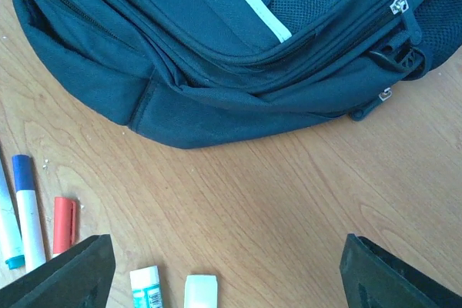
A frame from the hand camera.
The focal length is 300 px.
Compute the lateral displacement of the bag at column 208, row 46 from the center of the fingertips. That's 1.5 cm left.
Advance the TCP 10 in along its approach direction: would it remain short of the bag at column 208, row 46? nope
